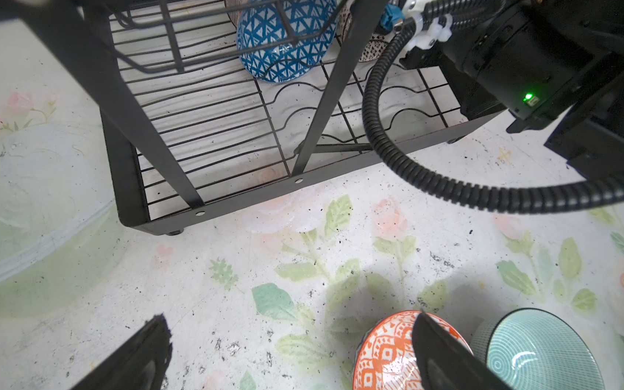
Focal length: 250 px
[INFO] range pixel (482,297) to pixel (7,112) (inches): 23.1
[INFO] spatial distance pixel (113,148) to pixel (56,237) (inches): 4.7
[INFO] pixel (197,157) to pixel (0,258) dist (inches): 8.2
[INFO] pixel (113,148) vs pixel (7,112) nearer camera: pixel (113,148)
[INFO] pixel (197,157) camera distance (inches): 11.1
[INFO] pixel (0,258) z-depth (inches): 8.7
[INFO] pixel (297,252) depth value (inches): 11.0
